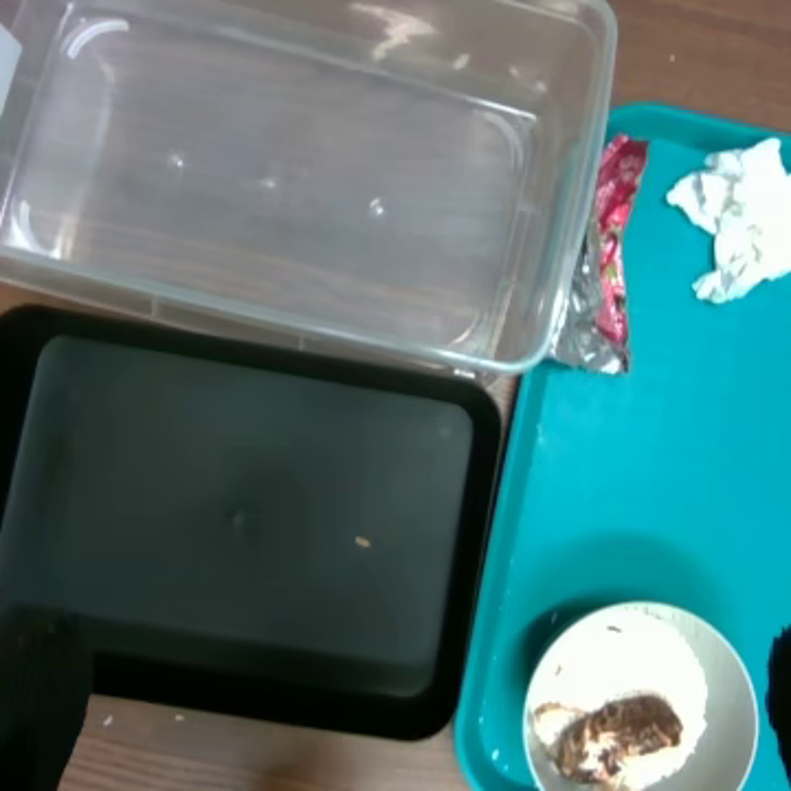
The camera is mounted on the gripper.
Q1. Would moving right or moving left take the gripper away from the white tissue?
A1. left

Q2. Does forward motion of 20 in put the gripper's fingertips on the near side of the point level with the white tissue?
A2. No

Q3. Which horizontal direction does the white bowl at (594,671) take toward the white tissue in this image, right or left?
A3. right

